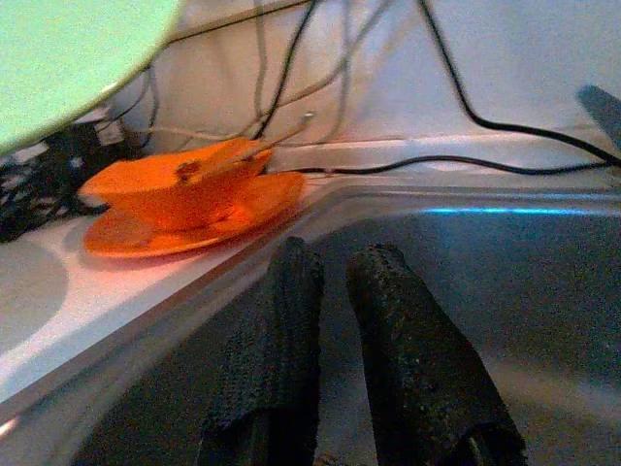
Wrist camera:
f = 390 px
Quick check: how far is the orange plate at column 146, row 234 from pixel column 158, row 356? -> 18.4 centimetres.
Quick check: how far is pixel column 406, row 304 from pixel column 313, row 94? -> 43.0 centimetres.
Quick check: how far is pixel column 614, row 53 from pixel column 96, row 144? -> 65.0 centimetres.
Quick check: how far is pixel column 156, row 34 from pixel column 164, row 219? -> 23.9 centimetres.
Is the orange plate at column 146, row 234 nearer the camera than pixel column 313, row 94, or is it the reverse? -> The orange plate at column 146, row 234.
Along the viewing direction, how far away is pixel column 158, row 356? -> 21.0 centimetres.
